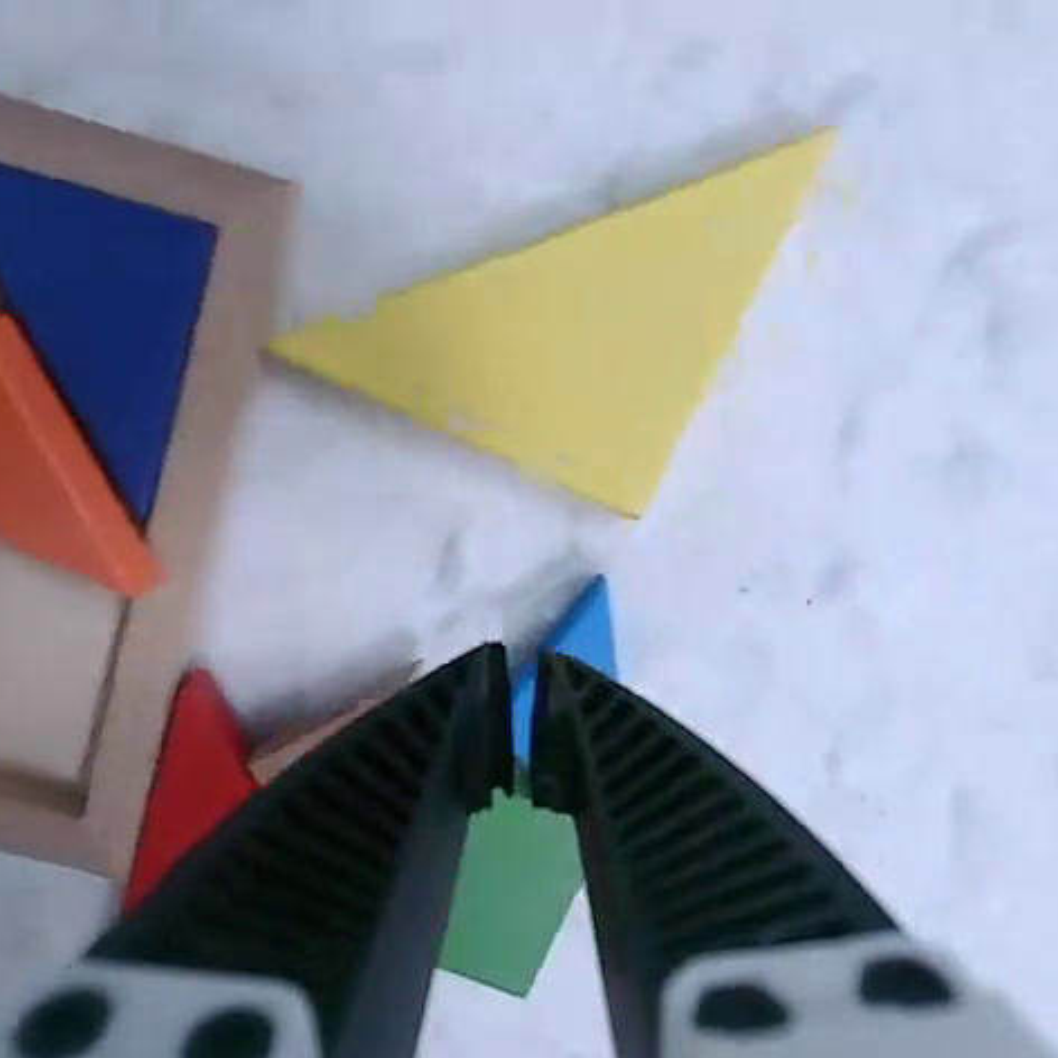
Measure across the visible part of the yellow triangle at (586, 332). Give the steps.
Real size ~ 4.7 cm
Endpoints: (549, 235), (651, 501)
Apparent size = sqrt((651 - 549)**2 + (501 - 235)**2) = 285 px
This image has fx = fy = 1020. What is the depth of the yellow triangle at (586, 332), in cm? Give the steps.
Distance = focal length * real size / apparent size = 1020 * 4.7 / 285 = 16.8 cm
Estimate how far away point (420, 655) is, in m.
0.183
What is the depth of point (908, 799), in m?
0.187
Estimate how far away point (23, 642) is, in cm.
17.9
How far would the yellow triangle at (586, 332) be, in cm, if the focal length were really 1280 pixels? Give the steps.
Distance = focal length * real size / apparent size = 1280 * 4.7 / 285 = 21.1 cm
